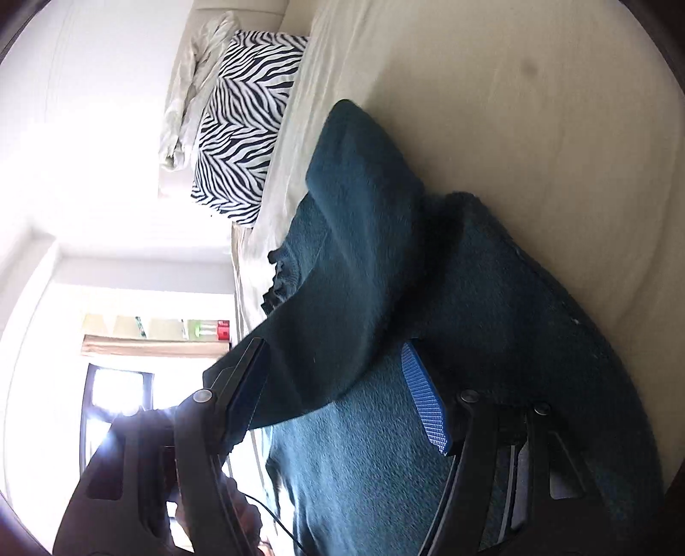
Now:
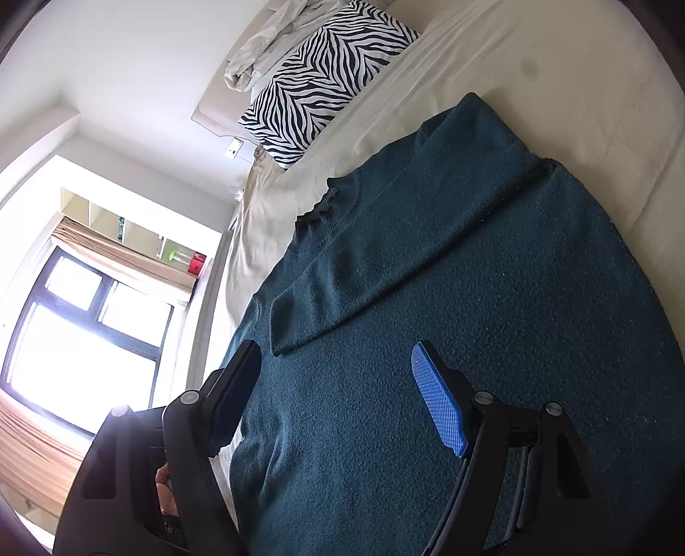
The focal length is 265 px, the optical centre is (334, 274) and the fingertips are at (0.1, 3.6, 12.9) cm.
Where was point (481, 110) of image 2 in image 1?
[350, 123]
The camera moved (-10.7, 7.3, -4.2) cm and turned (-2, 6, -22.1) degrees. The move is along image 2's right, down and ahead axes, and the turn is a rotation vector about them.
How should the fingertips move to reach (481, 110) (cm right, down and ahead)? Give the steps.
In image 1: (350, 123)
Lens distortion: too large to triangulate
Depth by eye ≈ 20.3 cm
Right of the camera ≈ 15.2 cm
Down from the camera ≈ -16.9 cm
Offset = (right, down, depth) - fingertips = (15.2, -16.9, 20.3) - (0.1, 3.6, 12.9) = (15.1, -20.5, 7.4) cm
Between the fingers? no
